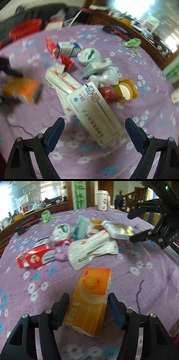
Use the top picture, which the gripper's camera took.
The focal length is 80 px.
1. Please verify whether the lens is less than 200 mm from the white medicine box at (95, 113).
yes
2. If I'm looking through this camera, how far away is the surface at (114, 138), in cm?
Somewhere near 12.6 cm.
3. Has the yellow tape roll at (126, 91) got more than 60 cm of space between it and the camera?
no
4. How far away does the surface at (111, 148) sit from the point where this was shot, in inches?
Roughly 5.8 in.
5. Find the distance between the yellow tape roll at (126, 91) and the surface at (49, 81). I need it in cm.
Somewhere around 21.5 cm.
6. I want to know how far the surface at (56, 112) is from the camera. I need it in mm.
164 mm from the camera.
